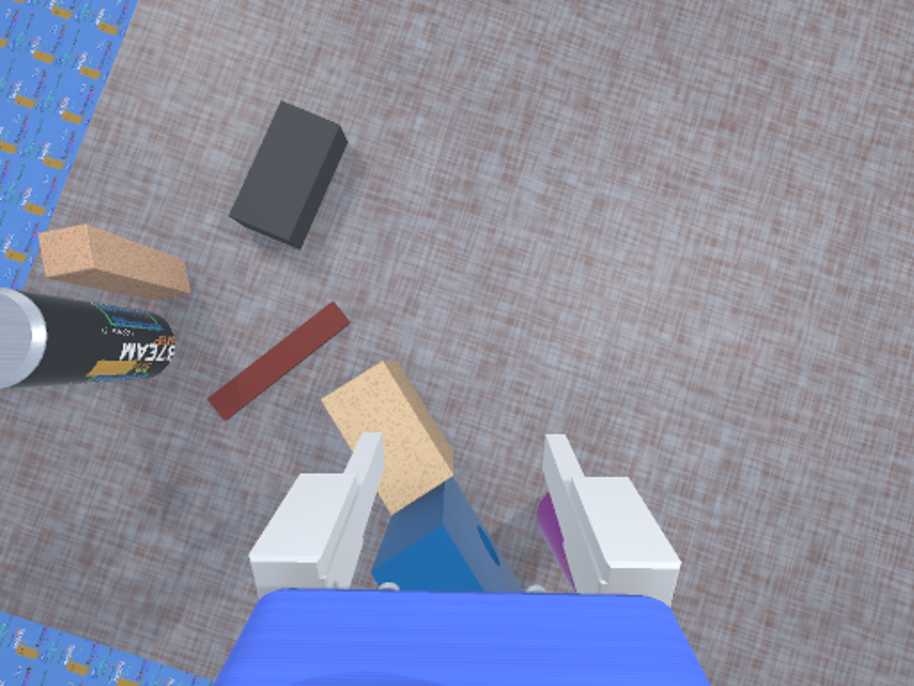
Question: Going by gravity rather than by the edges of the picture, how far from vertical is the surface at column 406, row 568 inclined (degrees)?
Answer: approx. 90 deg

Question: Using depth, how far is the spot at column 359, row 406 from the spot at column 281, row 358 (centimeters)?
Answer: approx. 12.3 centimeters

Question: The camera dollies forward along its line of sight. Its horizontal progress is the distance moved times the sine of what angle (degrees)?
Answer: approx. 3 deg

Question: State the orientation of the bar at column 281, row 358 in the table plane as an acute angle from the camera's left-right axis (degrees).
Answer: approx. 39 deg

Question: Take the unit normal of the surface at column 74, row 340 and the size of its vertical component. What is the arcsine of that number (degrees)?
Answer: approx. 0 deg

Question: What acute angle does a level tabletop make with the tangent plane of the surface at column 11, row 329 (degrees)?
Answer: approx. 0 deg

